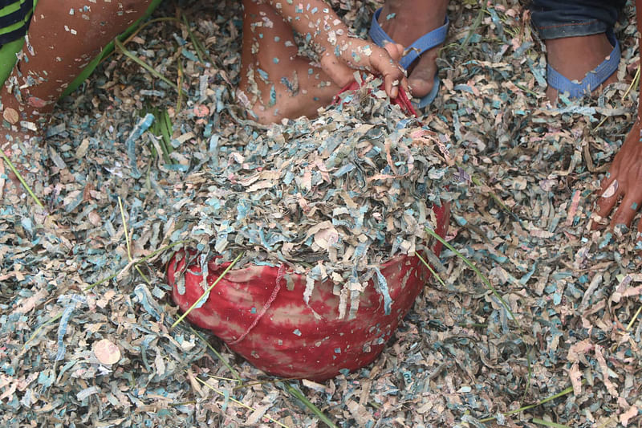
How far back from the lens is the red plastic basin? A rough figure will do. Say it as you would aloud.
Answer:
nine hundred forty-four millimetres
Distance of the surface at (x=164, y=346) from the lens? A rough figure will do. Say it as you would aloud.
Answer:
nine hundred seventy-one millimetres
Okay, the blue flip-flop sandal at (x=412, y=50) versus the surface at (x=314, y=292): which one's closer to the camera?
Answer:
the surface at (x=314, y=292)
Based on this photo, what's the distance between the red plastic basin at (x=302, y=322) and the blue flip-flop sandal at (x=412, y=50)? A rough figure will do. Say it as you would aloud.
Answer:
four hundred eleven millimetres
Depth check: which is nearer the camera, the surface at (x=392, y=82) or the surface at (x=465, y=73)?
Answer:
the surface at (x=392, y=82)
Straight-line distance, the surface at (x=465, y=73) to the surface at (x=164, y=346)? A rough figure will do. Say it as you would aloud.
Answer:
five hundred seven millimetres
